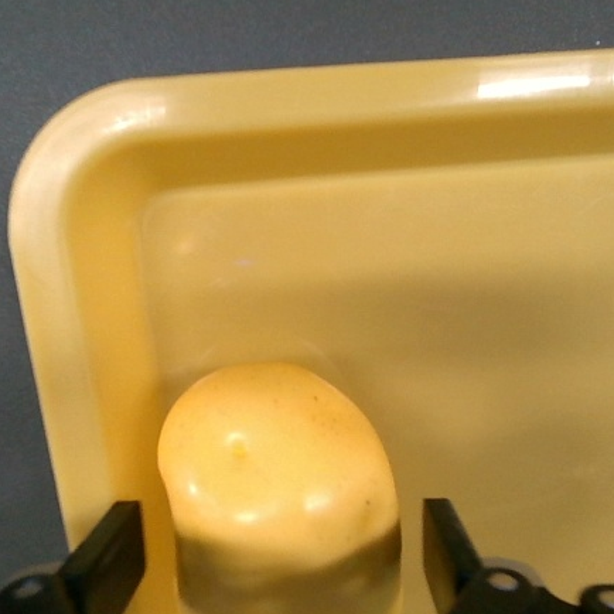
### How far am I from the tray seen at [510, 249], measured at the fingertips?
11.3cm.

